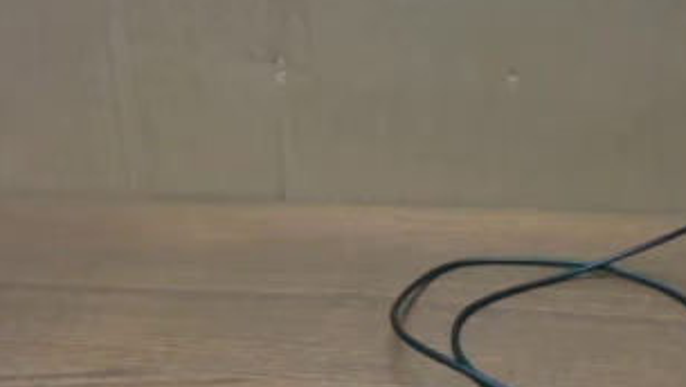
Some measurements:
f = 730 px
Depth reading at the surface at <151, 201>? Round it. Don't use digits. twenty-six inches
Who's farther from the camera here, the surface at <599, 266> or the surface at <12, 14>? the surface at <12, 14>
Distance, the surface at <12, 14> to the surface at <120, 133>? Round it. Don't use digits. five inches
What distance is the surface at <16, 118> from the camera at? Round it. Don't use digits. twenty-seven inches
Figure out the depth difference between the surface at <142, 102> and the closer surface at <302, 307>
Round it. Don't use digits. six inches
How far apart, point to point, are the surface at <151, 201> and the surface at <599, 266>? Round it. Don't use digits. fifteen inches
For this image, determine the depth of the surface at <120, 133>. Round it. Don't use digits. twenty-six inches
